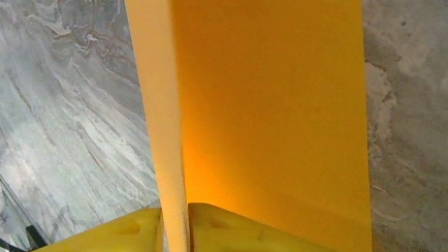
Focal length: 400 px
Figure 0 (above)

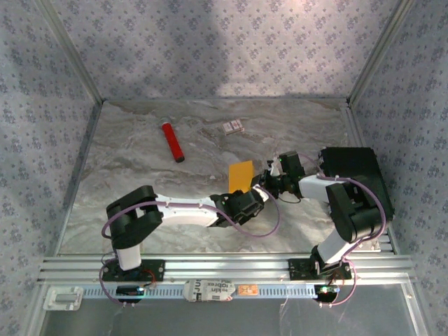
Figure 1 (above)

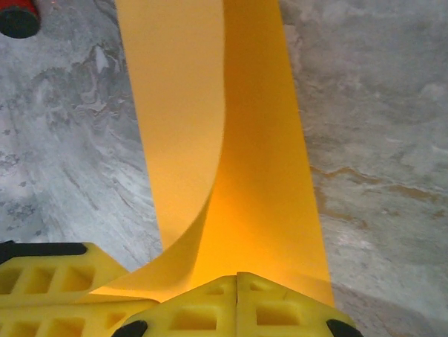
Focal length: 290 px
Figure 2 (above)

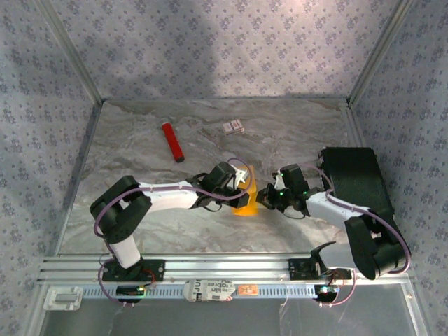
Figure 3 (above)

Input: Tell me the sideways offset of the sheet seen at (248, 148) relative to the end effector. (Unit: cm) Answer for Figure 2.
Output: right by 0.5
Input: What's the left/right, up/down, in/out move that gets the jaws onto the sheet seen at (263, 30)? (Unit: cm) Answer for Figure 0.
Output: right by 2.3, up by 3.7 and forward by 3.1
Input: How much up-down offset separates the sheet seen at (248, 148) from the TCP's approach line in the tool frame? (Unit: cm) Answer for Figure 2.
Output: up by 3.2
